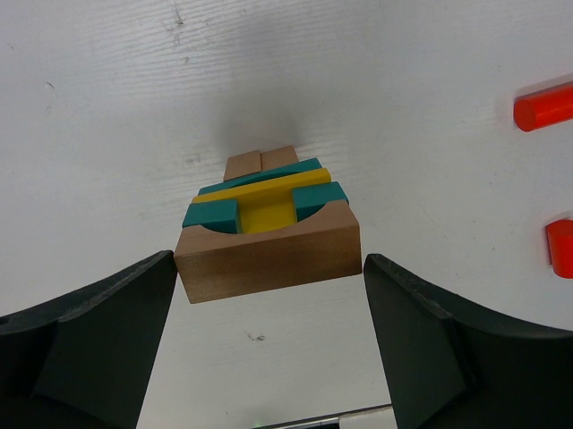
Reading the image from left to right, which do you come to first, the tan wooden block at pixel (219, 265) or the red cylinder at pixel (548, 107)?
the tan wooden block
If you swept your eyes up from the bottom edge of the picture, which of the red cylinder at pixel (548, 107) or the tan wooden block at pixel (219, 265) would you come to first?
the tan wooden block
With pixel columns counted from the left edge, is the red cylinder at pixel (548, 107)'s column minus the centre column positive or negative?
positive
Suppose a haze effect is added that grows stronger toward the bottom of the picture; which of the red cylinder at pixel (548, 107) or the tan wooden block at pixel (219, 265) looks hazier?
the tan wooden block
